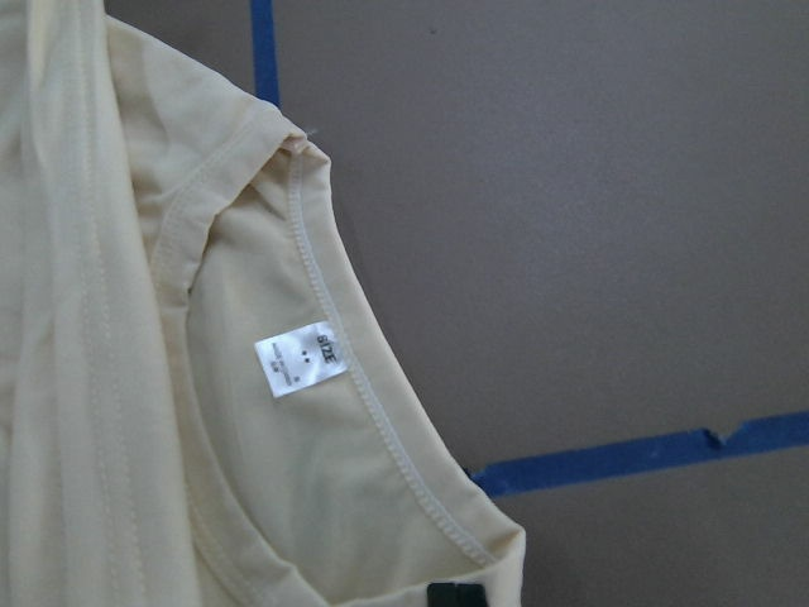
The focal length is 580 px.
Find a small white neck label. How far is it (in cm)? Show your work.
Location: (301, 357)
Endpoints: (264, 370), (338, 344)
Apparent size = sqrt((338 - 264)^2 + (370 - 344)^2) = 78 px
Real size ≈ 2.6 cm
Depth = focal length * real size / apparent size = 580 * 2.6 / 78 = 19.3 cm
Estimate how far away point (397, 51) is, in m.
0.252
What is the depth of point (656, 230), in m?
0.209
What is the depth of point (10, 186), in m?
0.247
